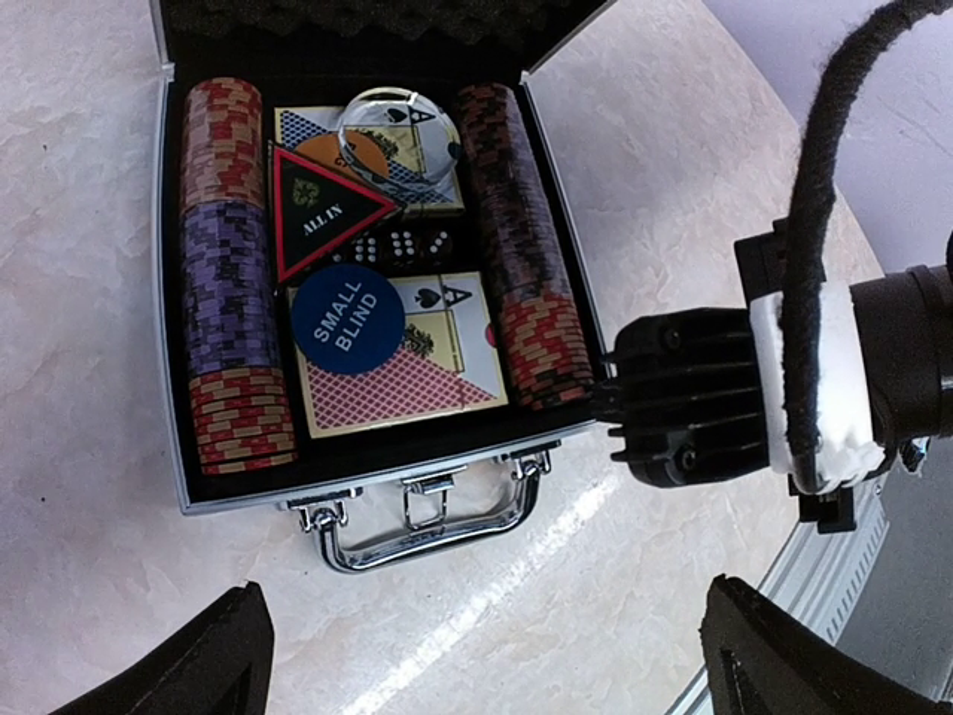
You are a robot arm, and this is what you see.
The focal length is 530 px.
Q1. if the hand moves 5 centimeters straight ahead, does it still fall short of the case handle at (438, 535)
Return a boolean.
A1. true

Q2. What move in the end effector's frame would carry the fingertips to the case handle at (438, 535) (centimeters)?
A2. 1.9 left, 8.5 down and 10.8 forward

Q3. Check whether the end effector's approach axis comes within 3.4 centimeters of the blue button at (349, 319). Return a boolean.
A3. false

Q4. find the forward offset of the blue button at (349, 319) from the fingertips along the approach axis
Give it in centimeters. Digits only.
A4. 13.8

